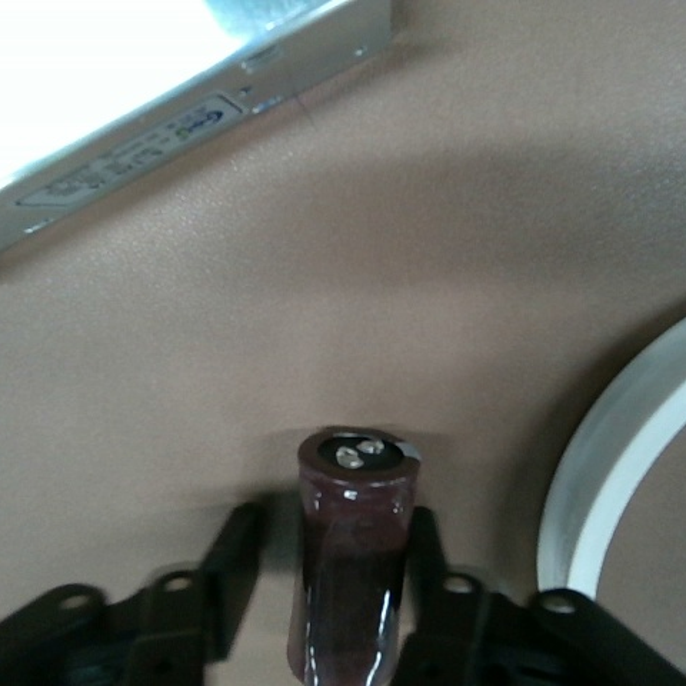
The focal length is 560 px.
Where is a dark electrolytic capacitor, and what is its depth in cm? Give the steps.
Position in the image: (356, 475)
Endpoints: (303, 556), (403, 561)
Size in the image = √((403 − 303)² + (561 − 556)²) = 100 px
Real size ≈ 2.4 cm
Distance = focal length × real size / size in the image = 560 × 2.4 / 100 = 13.4 cm
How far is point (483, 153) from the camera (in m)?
0.131
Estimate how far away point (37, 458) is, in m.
0.154
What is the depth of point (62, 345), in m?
0.146
